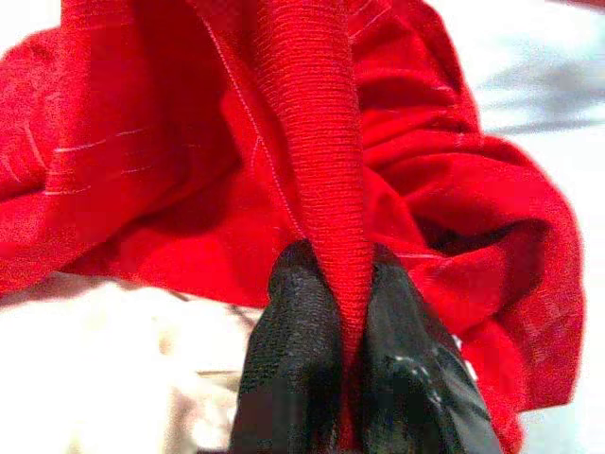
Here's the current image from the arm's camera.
### How much distance separates the camera from the spot at pixel x=301, y=176?
6.9 centimetres

### How much distance separates the camera from the spot at pixel x=434, y=85?
14.6 centimetres

### How much distance separates the camera from the spot at pixel x=234, y=250?
13.0 centimetres

### How much distance separates the camera from the spot at pixel x=260, y=135?
8.2 centimetres

### How much distance separates the camera from the spot at pixel x=516, y=307?
11.3 centimetres

### How much distance separates the camera from the spot at pixel x=95, y=119?
9.7 centimetres

